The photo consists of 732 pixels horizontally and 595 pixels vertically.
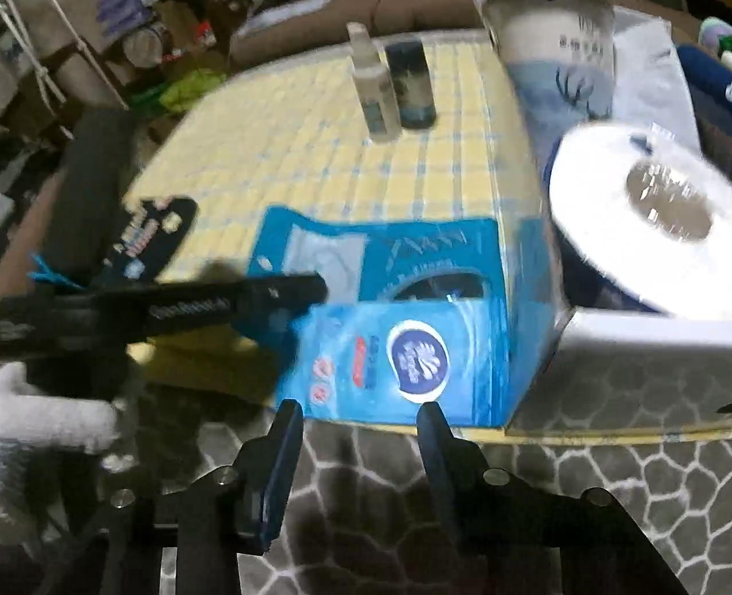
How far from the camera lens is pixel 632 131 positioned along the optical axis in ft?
0.353

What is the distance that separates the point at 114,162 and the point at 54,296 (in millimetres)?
56

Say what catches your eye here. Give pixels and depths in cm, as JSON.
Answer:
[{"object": "logo packet", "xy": [402, 366], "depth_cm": 18.0}, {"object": "wrapped white-and-blue cylinder", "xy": [558, 49], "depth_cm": 12.7}]

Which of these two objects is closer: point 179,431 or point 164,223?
point 179,431

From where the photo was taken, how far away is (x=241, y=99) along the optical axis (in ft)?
1.543

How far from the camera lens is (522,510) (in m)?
0.064

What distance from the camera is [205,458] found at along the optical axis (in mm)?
184

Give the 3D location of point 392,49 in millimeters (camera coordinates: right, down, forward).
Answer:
(23, -206, 241)

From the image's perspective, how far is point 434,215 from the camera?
0.794ft

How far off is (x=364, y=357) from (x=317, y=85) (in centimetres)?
39.9

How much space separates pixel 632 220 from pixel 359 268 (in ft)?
0.517

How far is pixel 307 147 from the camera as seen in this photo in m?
0.327

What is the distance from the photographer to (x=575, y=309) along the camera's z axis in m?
0.068

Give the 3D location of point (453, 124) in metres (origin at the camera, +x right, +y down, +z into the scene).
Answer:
(0.083, -0.164, 0.300)

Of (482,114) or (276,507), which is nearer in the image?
(276,507)

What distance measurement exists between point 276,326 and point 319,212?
0.352 feet

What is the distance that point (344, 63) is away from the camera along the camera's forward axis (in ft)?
1.451

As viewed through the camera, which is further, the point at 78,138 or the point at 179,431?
the point at 179,431
